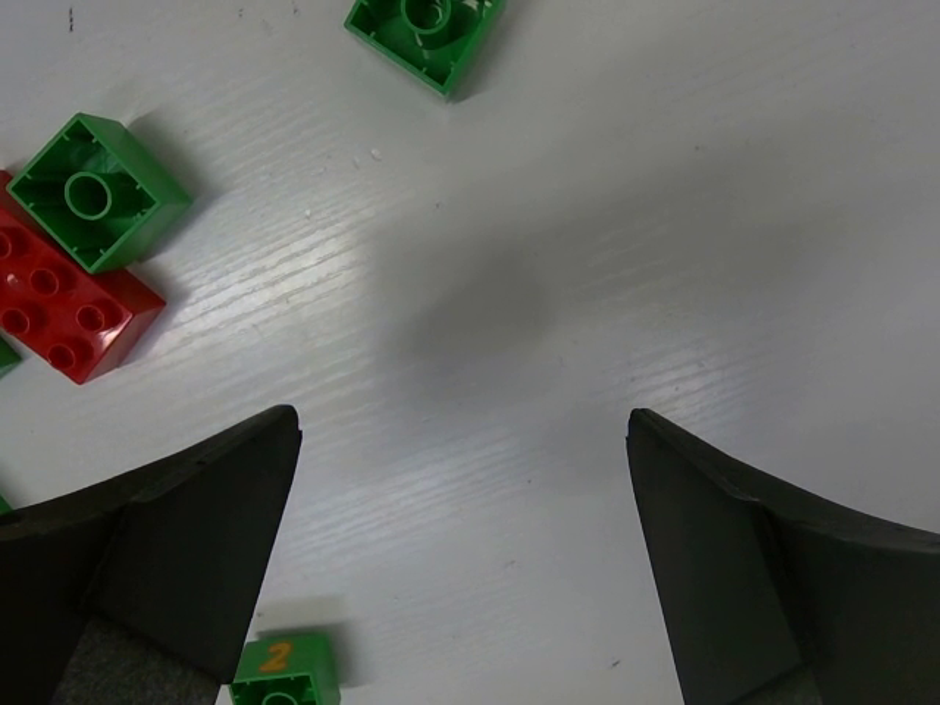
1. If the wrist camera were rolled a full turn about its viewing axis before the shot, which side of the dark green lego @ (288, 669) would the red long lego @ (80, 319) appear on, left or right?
Left.
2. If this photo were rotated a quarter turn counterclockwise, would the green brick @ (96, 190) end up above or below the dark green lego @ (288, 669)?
Below.
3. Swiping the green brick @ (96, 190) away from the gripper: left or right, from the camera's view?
Left.
